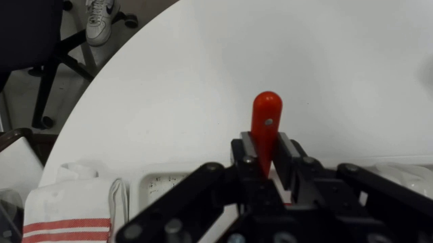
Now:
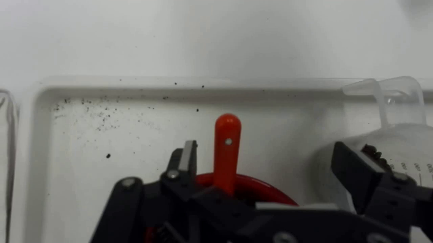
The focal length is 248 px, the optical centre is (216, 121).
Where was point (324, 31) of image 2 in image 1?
[355, 113]
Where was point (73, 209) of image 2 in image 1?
out of view
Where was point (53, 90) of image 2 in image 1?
[151, 174]
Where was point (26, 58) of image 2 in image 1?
[125, 145]
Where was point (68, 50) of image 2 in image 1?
[155, 138]
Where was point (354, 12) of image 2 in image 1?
[379, 95]
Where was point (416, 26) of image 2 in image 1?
out of view
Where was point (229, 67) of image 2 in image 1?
hidden
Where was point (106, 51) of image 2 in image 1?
[182, 138]
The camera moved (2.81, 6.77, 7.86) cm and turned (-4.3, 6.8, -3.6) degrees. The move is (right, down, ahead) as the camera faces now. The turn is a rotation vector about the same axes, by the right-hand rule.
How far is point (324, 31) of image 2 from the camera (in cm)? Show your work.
Same point in image 1: (355, 113)
Lens distortion: small
With the camera's turn undone = (355, 113) rotated by (4.3, -6.8, 3.6) degrees = (320, 103)
Parallax in y = 103 - 31 = 72 px
Pixels from centre = 103 - 121 = -18 px
Depth = (focal length · move down - pixels from centre · move ahead) / parallax = (248 · 6.77 - (-18) · 7.86) / 72 = (1678.96 - (-141.48)) / 72 = 1820.44 / 72 = 25.3 cm
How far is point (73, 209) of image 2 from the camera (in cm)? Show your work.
Same point in image 1: out of view, so can't triangulate
Depth ≈ 24.1 cm
